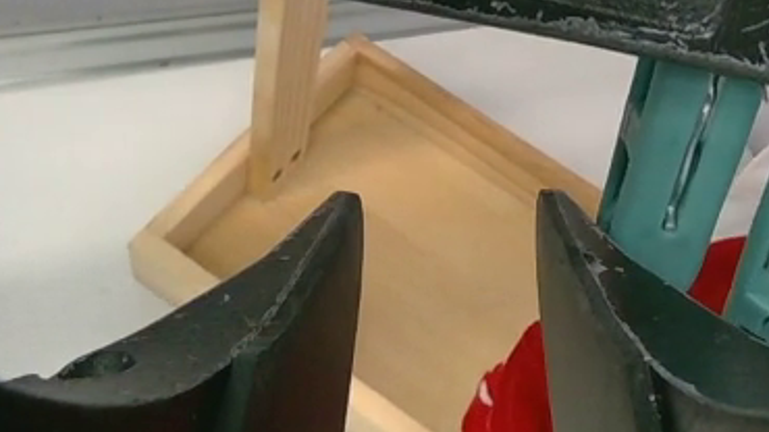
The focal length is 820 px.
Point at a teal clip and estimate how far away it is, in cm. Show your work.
Pixel: (670, 175)
Opposite edges: (616, 150), (728, 189)
Span in pixels = sqrt((728 - 616)^2 + (189 - 150)^2) = 119 px
True span: about 1.6 cm
Depth = focal length * true span / span in pixels = 820 * 1.6 / 119 = 11.0 cm
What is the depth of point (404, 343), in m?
0.545
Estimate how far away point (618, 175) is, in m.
0.118
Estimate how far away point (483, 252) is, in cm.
60.2
